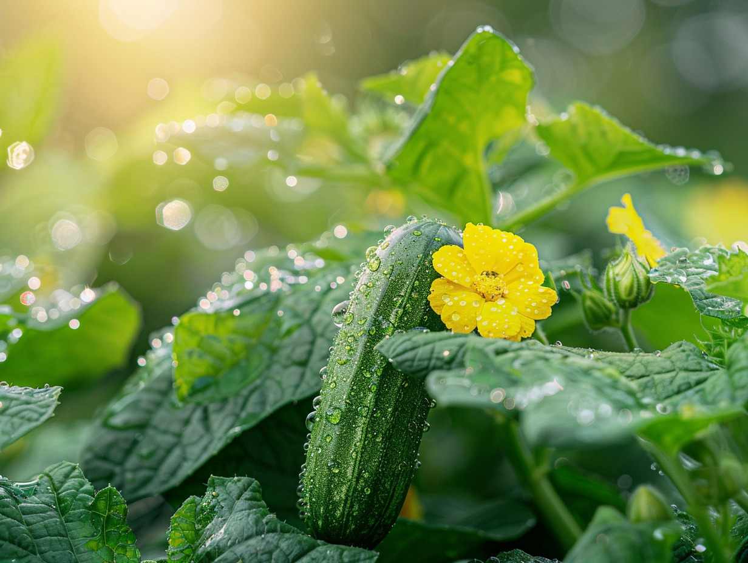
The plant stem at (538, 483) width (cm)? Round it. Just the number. 1
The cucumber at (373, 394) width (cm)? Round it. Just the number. 3
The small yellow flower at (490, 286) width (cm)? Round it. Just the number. 4
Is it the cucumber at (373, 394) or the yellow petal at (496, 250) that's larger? cucumber
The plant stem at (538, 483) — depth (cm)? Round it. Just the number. 34
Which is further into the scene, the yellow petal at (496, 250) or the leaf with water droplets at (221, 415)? leaf with water droplets
